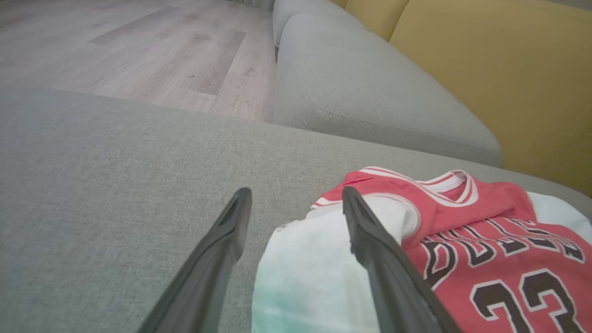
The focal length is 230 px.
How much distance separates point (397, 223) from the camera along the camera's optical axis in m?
0.12

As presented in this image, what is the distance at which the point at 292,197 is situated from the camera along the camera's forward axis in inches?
7.82

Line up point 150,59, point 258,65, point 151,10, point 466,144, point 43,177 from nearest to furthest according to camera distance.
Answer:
point 43,177 → point 466,144 → point 150,59 → point 258,65 → point 151,10

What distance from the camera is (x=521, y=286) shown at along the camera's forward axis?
0.16 m

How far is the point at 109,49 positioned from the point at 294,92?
1.20 m

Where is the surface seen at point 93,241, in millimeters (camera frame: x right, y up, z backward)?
(-124, -46, -134)

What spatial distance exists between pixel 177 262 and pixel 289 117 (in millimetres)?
420

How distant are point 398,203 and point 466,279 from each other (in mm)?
94

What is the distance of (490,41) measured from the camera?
2.375 ft

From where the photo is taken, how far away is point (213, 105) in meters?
0.99

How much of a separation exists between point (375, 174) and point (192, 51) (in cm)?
151.2

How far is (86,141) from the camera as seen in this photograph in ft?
0.66

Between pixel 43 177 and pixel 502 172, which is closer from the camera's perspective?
pixel 43 177

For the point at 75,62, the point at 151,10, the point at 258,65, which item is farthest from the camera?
the point at 151,10

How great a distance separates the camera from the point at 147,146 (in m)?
0.21

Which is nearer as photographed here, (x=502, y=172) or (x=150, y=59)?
(x=502, y=172)

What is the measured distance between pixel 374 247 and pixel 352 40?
3.095 ft

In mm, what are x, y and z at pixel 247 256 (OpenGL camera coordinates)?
(-32, -59, -149)

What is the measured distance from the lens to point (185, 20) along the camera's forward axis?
1.81 m

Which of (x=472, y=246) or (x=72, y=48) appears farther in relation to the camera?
(x=72, y=48)

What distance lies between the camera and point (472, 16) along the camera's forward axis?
2.666 ft

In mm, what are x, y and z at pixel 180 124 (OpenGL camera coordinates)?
(-127, 47, -253)

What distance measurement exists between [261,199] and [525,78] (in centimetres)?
81.3
